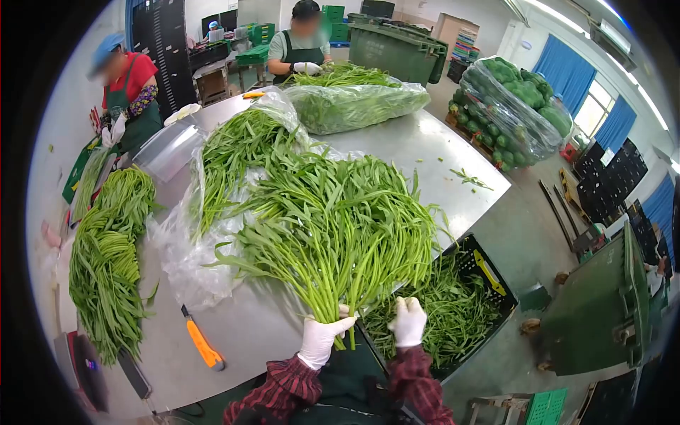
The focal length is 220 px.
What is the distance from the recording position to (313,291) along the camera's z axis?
0.363 meters

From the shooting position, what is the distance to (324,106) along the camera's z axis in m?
0.715

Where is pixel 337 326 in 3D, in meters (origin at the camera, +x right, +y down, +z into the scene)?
(-0.038, 0.179, 0.349)

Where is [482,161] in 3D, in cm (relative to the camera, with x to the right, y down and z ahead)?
(61.2, -30.9, 92.9)

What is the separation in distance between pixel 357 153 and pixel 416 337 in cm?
63.0

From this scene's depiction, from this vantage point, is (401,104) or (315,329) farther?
(401,104)

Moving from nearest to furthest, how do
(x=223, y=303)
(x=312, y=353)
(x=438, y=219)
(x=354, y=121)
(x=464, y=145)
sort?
(x=312, y=353)
(x=223, y=303)
(x=438, y=219)
(x=354, y=121)
(x=464, y=145)

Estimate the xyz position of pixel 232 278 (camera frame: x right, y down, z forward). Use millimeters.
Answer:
(-303, 131, 443)

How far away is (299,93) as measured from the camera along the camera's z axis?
73.5 centimetres

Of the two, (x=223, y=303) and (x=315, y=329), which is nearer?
(x=315, y=329)

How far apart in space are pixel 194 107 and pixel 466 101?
9.750 ft

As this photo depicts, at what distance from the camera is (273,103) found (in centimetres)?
75.4

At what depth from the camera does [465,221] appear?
0.698 meters

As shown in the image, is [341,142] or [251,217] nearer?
[251,217]

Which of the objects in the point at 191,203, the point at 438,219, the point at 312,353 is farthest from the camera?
the point at 438,219

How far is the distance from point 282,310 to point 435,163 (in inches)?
29.94

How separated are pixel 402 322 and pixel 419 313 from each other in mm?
37

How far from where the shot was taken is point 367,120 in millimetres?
846

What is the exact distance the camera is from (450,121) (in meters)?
2.633

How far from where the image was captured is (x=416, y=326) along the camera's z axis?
0.385 meters

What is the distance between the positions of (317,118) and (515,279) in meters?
2.049

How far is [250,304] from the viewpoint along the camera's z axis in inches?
17.38

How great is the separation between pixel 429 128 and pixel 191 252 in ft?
3.644
